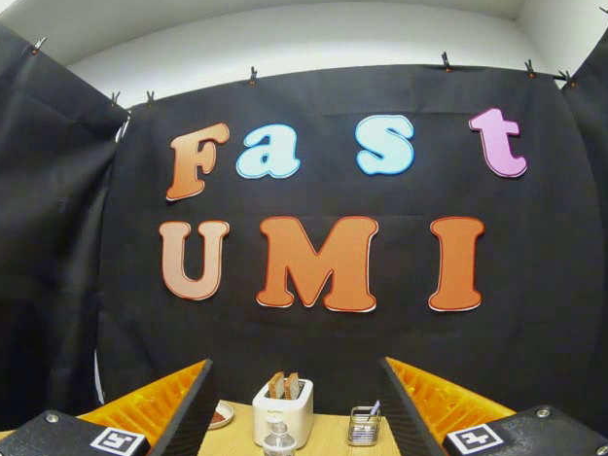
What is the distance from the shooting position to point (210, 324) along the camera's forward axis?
93.7cm

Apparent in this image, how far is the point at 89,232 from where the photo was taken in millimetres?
1086

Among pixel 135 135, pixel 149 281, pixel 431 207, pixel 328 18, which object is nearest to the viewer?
pixel 431 207

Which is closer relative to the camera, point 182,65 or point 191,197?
point 191,197

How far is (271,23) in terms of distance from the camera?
1.827 m

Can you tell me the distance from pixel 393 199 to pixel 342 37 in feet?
5.053

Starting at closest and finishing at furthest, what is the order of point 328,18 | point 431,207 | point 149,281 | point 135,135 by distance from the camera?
point 431,207 → point 149,281 → point 135,135 → point 328,18

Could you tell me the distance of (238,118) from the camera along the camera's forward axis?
1.131 metres

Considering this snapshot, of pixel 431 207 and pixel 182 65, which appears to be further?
pixel 182 65

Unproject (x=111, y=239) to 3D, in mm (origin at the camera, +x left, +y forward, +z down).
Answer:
(782, 1129, 51)

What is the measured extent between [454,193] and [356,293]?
0.430 m

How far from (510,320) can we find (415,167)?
58.0 cm

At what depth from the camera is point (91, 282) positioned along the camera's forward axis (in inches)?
41.34

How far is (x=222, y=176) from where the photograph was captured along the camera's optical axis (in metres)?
1.063

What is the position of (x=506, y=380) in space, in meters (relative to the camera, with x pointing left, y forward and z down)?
(-0.580, 0.671, 0.495)

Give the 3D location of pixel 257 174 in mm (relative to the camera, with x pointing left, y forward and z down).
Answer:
(152, 1019, -200)

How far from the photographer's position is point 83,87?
102.7cm

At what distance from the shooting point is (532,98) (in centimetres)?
86.6

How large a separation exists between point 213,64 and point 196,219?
1.421 meters

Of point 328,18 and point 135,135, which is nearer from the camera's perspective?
point 135,135

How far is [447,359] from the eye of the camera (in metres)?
0.738

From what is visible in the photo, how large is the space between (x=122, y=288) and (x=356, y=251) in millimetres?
889

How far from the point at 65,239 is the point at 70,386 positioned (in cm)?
65.7
